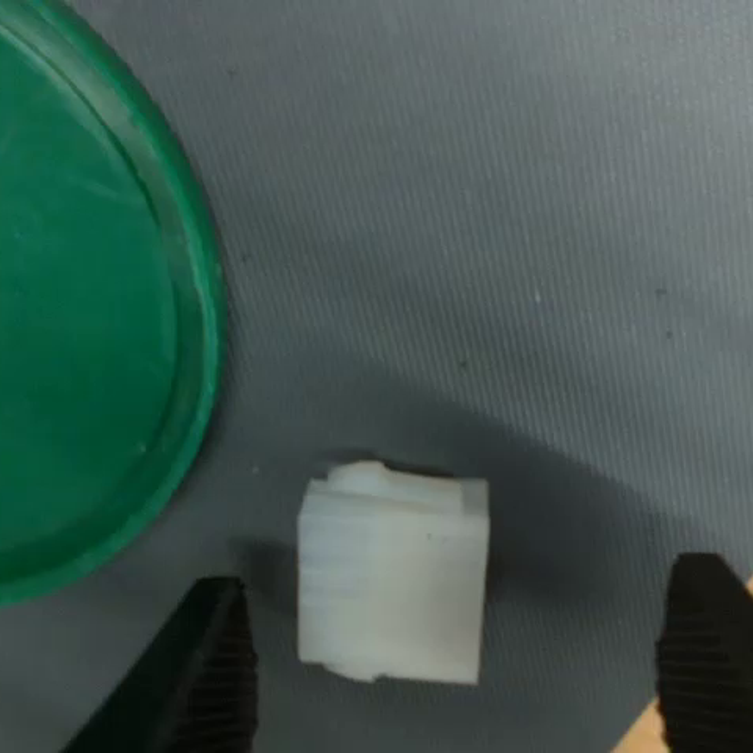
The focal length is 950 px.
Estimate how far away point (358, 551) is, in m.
0.121
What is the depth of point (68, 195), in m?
0.117
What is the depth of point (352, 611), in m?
0.123
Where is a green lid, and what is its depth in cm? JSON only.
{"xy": [74, 289], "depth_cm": 12.2}
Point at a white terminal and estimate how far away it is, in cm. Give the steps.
Pixel: (391, 542)
Edges: (389, 674), (395, 472)
Apparent size = sqrt((395 - 389)^2 + (674 - 472)^2) = 202 px
True size ≈ 2.7 cm
Depth = focal length * true size / apparent size = 950 * 2.7 / 202 = 12.7 cm
